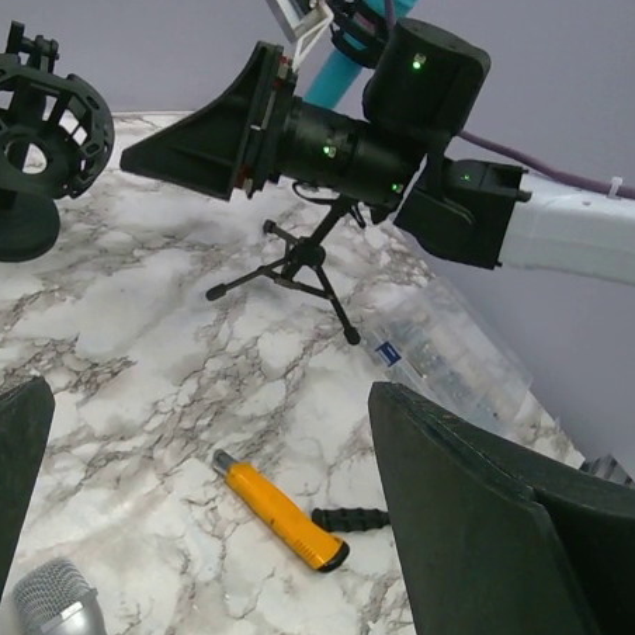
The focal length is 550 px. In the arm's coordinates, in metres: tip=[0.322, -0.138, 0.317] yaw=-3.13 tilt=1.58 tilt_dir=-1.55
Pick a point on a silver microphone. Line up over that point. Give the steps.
Silver microphone: pixel (56, 603)
Going straight down, the gripper lands at: (32, 613)
Offset right in the picture ≈ 0.013 m
Offset up in the picture ≈ 0.006 m
Picture right, in the arm's axes = (cos(yaw), sin(yaw)) = (cos(-3.13), sin(-3.13)) = (-1.000, -0.012)
Picture up, in the arm's axes = (-sin(yaw), cos(yaw)) = (0.012, -1.000)
Move = offset right × picture right + offset up × picture up = 0.013 × (-1.000, -0.012) + 0.006 × (0.012, -1.000) = (-0.013, -0.006) m
Goal = tip + move = (0.322, -0.138) + (-0.013, -0.006) = (0.309, -0.144) m
Distance to move = √((-0.013)² + (-0.006)²) = 0.014 m
Already lined up (within 0.02 m)? 0.014 < 0.02, so yes
